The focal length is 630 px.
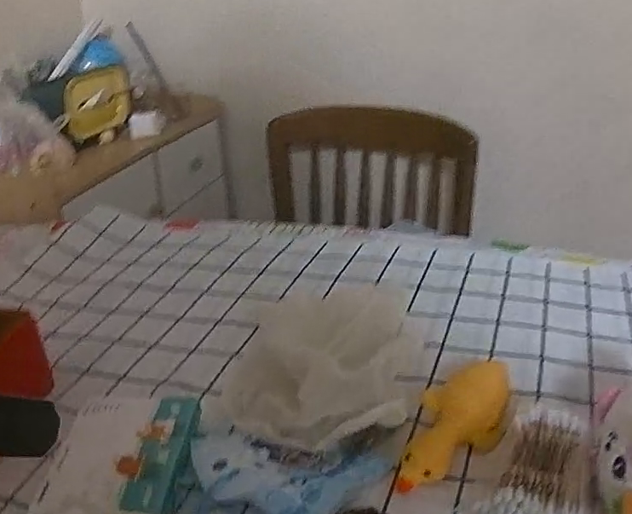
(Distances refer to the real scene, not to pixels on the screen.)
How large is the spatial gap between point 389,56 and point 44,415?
1186 millimetres

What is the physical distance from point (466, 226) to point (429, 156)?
0.157 metres

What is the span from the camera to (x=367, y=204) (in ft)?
4.342

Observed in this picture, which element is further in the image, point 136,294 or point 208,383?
point 136,294

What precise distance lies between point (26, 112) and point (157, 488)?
81.2cm

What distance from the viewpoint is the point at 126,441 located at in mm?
363

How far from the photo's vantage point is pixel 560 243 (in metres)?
1.299

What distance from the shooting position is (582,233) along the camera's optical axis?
4.185ft

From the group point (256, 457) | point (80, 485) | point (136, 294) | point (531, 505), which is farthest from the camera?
point (136, 294)

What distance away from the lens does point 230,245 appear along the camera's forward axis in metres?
0.686

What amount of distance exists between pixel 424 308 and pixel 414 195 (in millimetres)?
744

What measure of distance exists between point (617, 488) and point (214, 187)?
1.192 m

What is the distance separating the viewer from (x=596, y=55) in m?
1.133

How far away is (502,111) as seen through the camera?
1234 mm

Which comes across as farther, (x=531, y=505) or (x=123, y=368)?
(x=123, y=368)

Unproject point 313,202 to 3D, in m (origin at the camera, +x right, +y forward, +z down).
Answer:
(-0.006, 1.372, -0.118)

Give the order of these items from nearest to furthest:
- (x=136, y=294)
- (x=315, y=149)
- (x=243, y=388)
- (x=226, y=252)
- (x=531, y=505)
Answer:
(x=531, y=505) → (x=243, y=388) → (x=136, y=294) → (x=226, y=252) → (x=315, y=149)

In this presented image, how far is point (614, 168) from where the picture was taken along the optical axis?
1204 millimetres

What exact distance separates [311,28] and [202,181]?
38.9cm

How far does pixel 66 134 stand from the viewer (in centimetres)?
112.2

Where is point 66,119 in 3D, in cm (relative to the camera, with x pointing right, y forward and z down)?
(-46.4, 110.5, -27.1)

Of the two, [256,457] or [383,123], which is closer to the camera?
[256,457]

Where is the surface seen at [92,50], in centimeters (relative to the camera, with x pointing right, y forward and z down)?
(-48.8, 128.0, -46.5)
